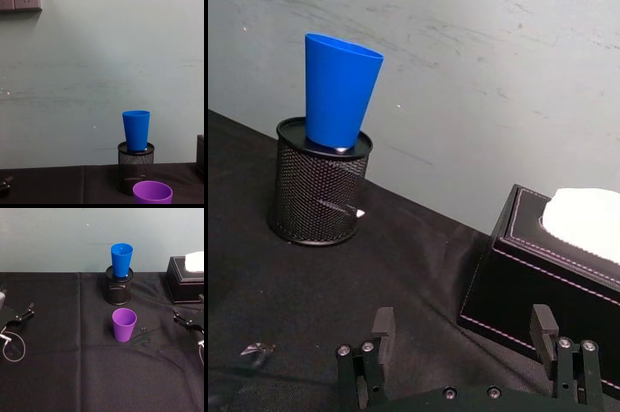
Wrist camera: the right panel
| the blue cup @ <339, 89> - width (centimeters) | 5.2 |
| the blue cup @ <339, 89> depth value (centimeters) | 26.2 |
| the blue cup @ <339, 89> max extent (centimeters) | 9.3 |
